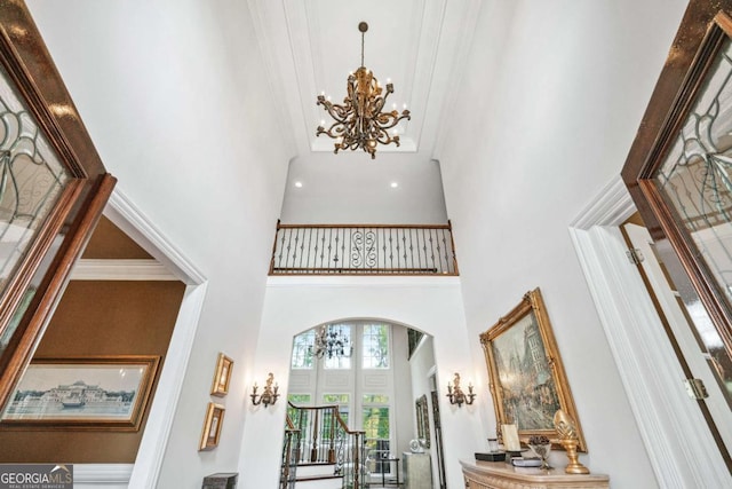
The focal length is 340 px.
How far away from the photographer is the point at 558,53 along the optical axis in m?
2.57

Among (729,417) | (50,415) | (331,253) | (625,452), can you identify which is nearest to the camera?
(729,417)

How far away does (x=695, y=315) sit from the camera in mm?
1185

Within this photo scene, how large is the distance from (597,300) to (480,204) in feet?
7.64

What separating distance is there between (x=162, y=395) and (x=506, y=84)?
4.24 m

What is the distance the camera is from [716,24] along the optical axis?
3.10 ft

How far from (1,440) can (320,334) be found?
209 inches

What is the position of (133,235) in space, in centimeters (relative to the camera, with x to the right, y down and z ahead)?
(-150, -6, 218)

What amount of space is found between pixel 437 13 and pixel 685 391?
467cm

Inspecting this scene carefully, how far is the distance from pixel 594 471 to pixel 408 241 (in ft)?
16.9

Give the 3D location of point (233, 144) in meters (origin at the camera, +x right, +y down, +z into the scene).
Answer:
(-1.42, -1.07, 3.65)

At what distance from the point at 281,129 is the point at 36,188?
4816 millimetres

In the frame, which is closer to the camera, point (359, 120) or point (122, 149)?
point (122, 149)

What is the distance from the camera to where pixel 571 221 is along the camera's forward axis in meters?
2.34

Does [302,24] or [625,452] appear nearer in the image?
[625,452]

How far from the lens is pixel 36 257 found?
1.13 metres

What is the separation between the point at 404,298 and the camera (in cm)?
500

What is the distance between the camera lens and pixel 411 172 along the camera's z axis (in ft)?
22.7

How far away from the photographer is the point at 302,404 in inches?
394

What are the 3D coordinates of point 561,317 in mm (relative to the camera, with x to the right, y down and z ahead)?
(1429, 536, 2480)

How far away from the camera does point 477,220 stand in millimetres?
4363

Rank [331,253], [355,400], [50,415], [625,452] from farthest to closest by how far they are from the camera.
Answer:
[355,400]
[331,253]
[50,415]
[625,452]
